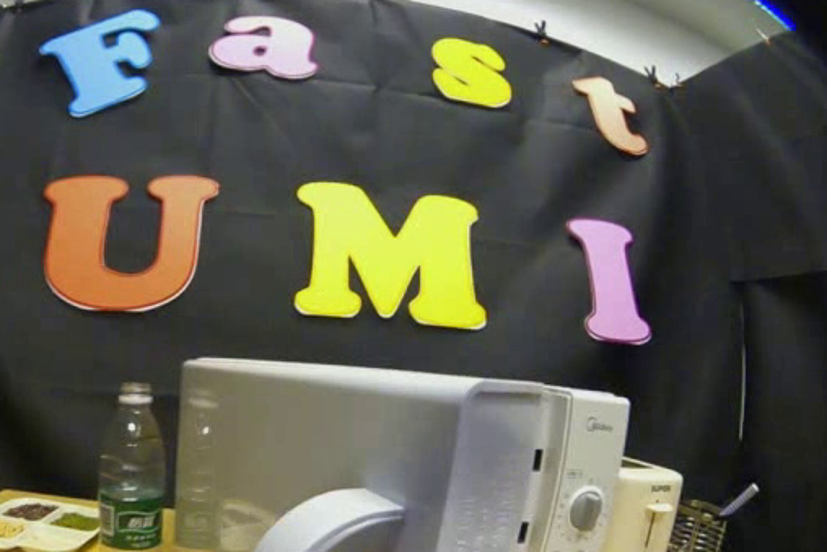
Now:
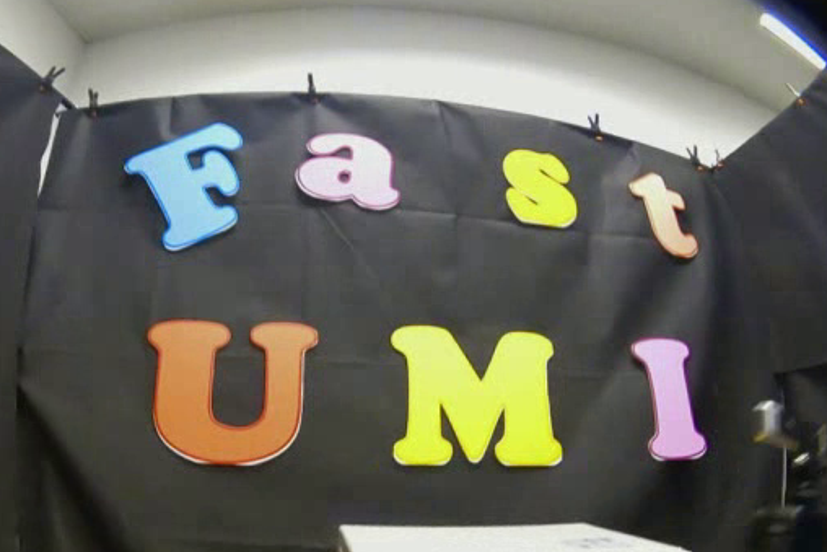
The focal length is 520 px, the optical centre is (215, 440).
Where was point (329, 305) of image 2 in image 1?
[234, 161]
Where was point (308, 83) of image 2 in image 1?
out of view
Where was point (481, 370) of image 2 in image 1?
[395, 227]
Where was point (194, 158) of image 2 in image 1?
[109, 38]
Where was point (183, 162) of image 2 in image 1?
[97, 42]
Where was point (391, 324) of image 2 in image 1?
[299, 180]
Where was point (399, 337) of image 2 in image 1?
[306, 191]
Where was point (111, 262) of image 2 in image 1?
[17, 132]
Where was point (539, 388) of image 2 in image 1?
[461, 250]
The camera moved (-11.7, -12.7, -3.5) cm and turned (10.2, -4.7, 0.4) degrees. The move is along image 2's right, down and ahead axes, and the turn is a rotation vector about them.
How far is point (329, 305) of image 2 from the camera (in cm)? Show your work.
Match in image 1: (234, 161)
Lens distortion: too large to triangulate
Estimated depth ~ 93.7 cm
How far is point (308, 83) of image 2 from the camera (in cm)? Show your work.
Match in image 1: out of view, so can't triangulate
Estimated depth ~ 103.3 cm
